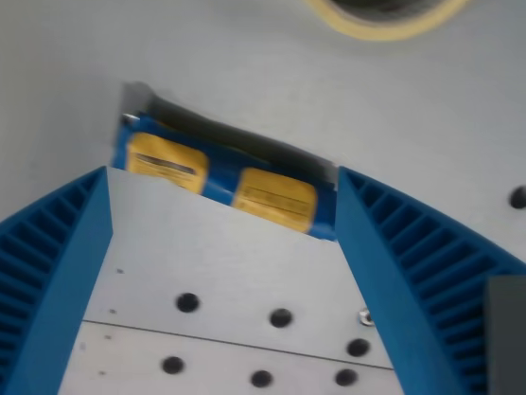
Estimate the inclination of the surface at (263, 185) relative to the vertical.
54 degrees
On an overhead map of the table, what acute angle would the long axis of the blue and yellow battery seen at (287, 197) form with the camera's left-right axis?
21 degrees
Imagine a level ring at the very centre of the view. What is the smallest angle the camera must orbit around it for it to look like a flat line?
62 degrees
